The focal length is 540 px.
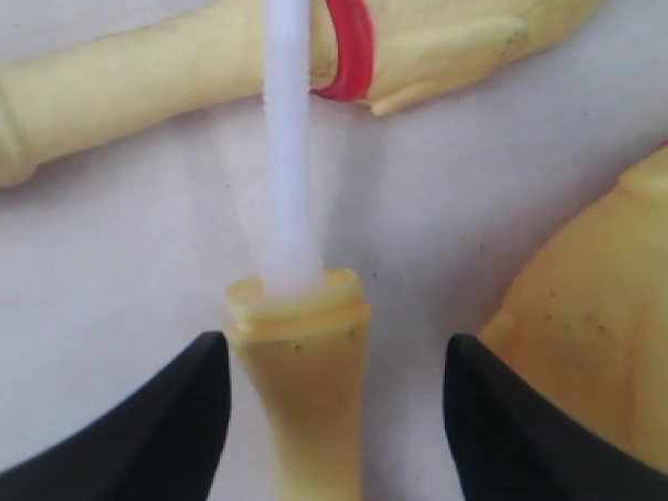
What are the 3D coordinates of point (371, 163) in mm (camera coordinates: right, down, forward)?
(14, -32, 197)

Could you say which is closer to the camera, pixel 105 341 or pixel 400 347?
pixel 105 341

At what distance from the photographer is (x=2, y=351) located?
156mm

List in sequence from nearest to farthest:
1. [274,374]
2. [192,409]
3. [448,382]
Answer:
1. [192,409]
2. [448,382]
3. [274,374]

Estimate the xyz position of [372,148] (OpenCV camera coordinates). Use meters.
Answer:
(0.014, -0.038, 0.197)

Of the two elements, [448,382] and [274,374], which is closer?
[448,382]

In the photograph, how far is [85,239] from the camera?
164mm

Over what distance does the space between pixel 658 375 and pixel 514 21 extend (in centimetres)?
10.6

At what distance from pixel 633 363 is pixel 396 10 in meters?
0.113

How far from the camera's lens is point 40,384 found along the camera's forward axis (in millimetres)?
158

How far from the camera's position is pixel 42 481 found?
64 mm

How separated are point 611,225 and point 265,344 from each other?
0.363 ft

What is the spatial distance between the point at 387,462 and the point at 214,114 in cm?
13.3

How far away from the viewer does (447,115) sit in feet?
0.683

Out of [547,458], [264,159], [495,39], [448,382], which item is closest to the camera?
[547,458]

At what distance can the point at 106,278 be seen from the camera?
165 mm

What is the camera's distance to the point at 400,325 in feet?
0.645

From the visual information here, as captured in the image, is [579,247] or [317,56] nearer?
[317,56]

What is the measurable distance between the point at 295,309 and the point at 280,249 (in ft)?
0.056

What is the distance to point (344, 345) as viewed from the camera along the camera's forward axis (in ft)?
0.459

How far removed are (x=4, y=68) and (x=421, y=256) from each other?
0.140m

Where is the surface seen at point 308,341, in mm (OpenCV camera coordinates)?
(-6, 23, 135)

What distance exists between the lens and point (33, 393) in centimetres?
15.8
